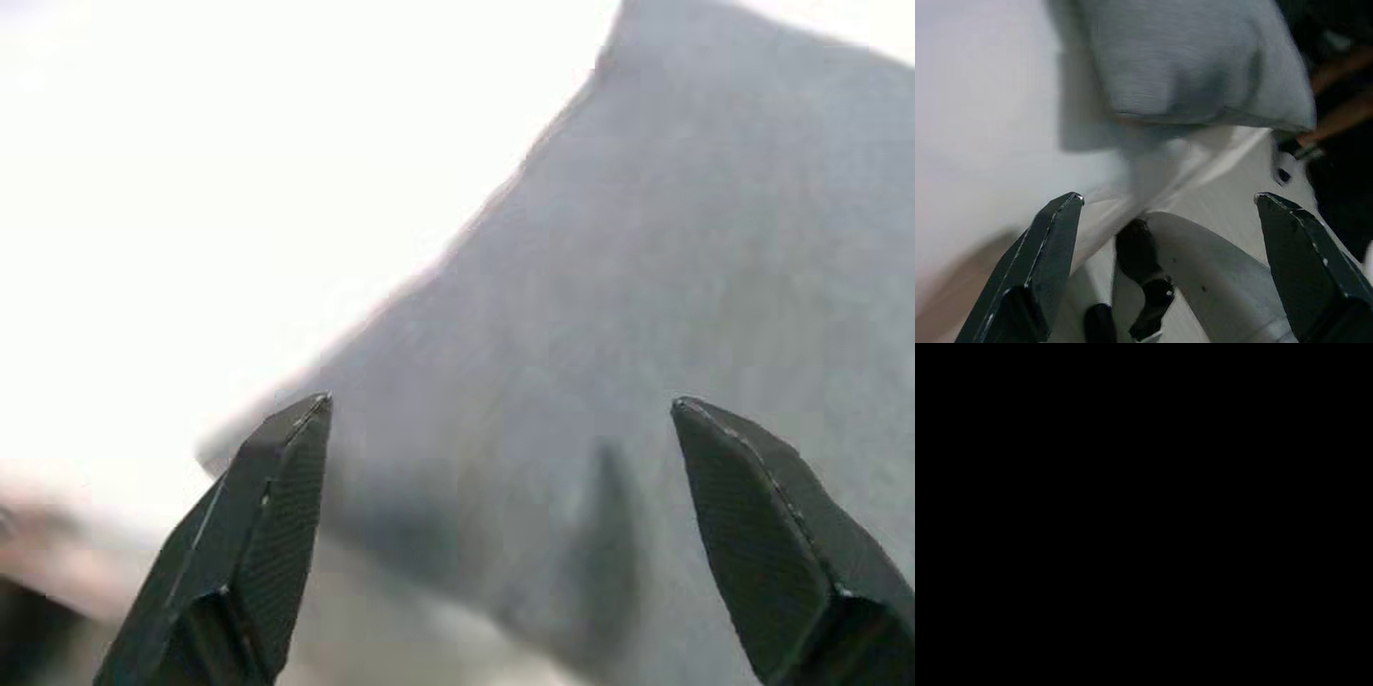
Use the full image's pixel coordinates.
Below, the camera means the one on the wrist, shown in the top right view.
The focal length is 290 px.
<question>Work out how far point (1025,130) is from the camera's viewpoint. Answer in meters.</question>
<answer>0.149 meters</answer>
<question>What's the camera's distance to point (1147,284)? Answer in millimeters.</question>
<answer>375 millimeters</answer>
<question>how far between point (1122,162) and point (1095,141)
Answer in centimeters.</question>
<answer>2.5 centimeters</answer>
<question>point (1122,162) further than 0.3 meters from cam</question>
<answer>No</answer>
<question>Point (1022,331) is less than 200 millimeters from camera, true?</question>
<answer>Yes</answer>
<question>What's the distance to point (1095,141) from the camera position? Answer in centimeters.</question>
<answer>17.6 centimeters</answer>
